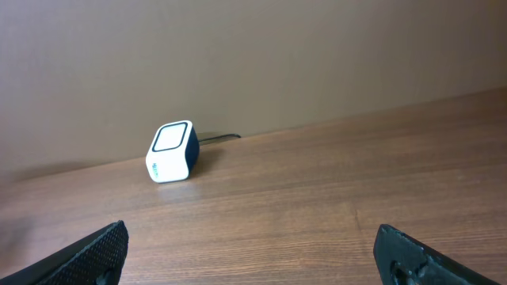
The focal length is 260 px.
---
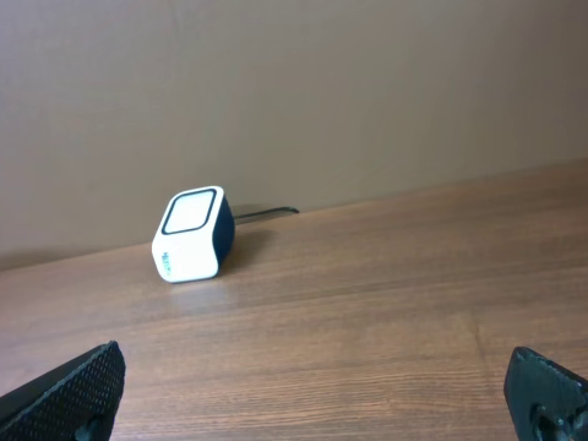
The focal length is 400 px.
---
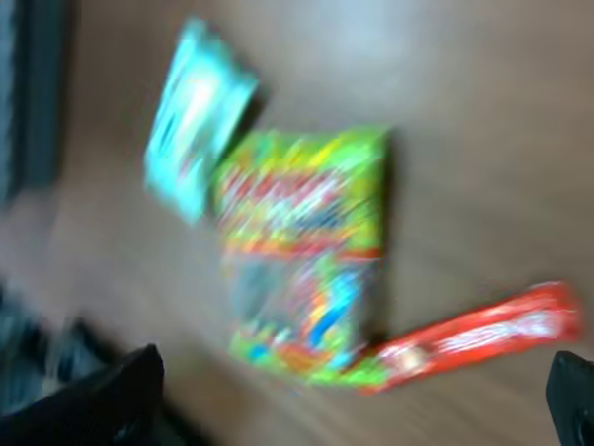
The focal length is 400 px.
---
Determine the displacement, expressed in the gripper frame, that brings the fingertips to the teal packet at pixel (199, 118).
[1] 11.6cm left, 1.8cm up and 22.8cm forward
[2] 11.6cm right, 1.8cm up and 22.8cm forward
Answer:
[1]
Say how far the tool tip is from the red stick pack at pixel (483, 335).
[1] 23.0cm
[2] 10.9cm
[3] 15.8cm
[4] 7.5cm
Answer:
[3]
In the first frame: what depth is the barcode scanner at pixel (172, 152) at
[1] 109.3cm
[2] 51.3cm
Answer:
[2]
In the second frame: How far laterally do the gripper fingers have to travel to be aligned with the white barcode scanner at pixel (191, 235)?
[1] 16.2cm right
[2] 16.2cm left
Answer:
[2]
